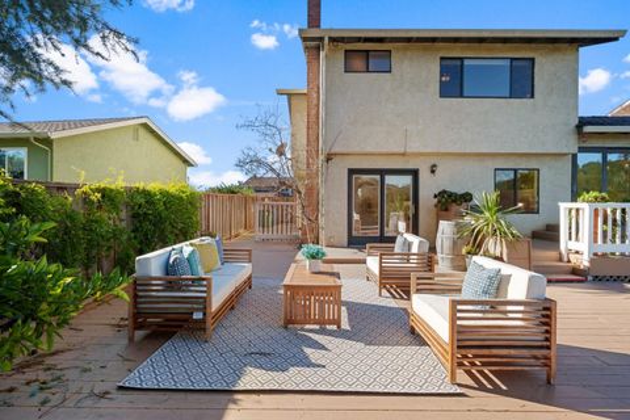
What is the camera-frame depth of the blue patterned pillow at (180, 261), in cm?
480.1
